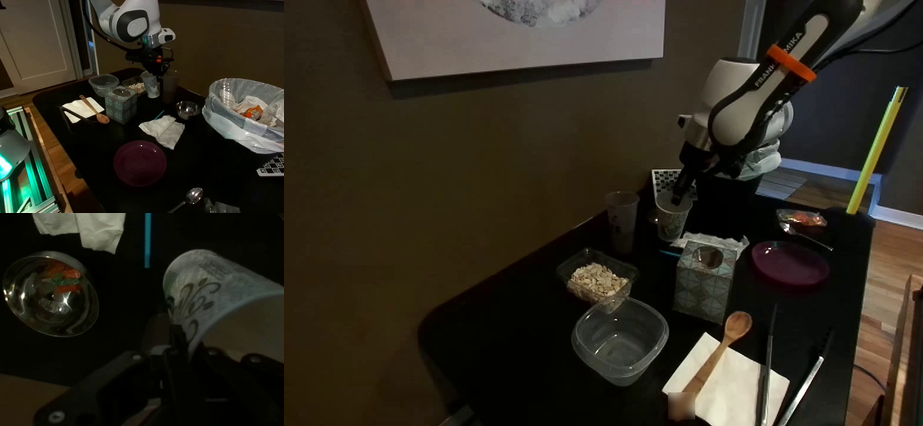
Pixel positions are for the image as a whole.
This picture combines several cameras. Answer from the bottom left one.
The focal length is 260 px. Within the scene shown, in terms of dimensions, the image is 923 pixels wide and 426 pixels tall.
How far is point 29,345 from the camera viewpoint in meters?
0.466

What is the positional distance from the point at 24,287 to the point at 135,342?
201mm

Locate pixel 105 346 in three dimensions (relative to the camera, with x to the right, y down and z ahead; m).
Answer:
(-0.066, 0.048, 0.454)

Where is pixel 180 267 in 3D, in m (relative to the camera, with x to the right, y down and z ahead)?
(0.030, -0.042, 0.204)

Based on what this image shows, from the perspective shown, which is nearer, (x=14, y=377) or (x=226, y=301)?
(x=226, y=301)

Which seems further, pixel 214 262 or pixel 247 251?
pixel 247 251

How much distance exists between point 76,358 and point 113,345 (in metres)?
0.083

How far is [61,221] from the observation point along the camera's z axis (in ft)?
1.022

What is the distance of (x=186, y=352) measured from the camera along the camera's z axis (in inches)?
5.33

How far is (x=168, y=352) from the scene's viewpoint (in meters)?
0.128

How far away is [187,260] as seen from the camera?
0.205 meters

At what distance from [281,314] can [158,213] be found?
0.189m

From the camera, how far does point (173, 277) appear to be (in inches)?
8.01

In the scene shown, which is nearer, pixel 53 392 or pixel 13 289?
pixel 13 289

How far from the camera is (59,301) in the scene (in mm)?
353

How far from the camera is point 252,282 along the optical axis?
0.145 meters

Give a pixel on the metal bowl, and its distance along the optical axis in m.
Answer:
[34, 304], 0.329 m

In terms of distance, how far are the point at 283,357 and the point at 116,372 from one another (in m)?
0.136
